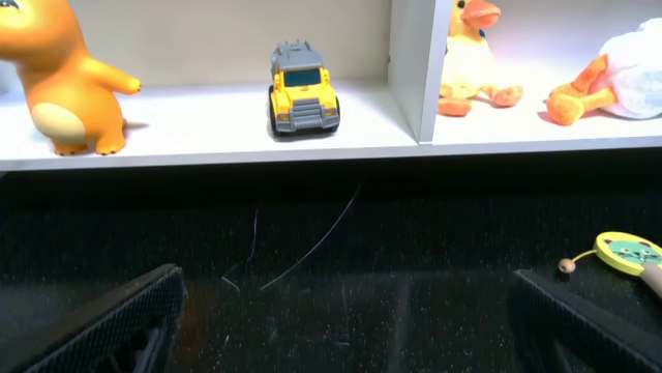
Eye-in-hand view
Input: What depth does the camera see the yellow soft duck at (468, 76) at in cm?
Output: 37.9 centimetres.
Input: Give me the range from the camera to the rounded orange toy at (69, 82). Give it in cm.
Output: 27.9 centimetres.
Input: Quick check: how far is the yellow truck at (304, 105) from the rounded orange toy at (69, 82) in cm?
Output: 19.9 centimetres.
Input: How wide is the yellow truck at (304, 105), for grasping purposes in cm?
Output: 6.1 centimetres.
